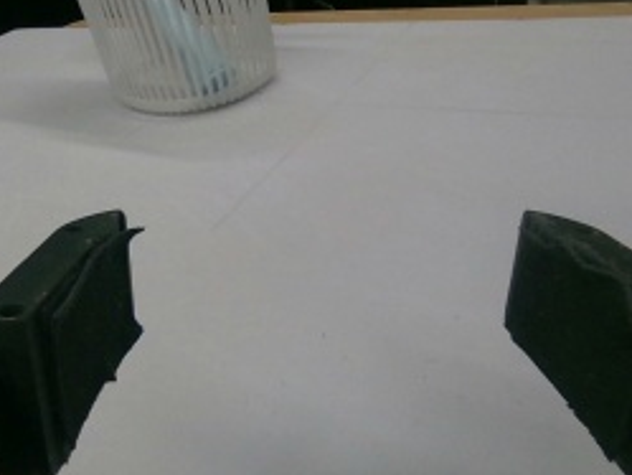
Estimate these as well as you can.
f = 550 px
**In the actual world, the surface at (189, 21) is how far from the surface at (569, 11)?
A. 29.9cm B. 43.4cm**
A.

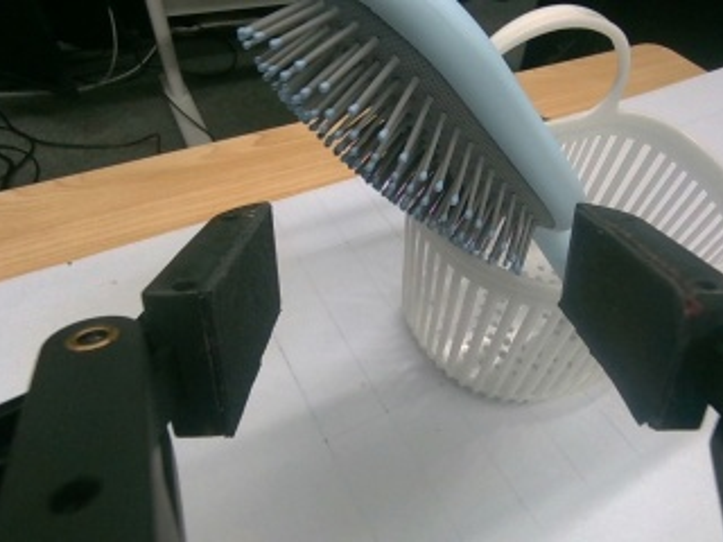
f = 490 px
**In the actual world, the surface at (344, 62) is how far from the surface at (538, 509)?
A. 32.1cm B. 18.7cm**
B.

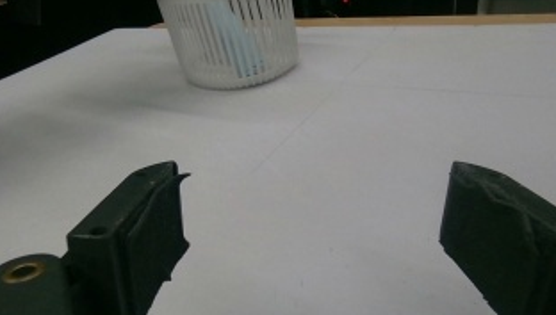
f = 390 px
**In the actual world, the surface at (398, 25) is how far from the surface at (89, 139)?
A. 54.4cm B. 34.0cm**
B.

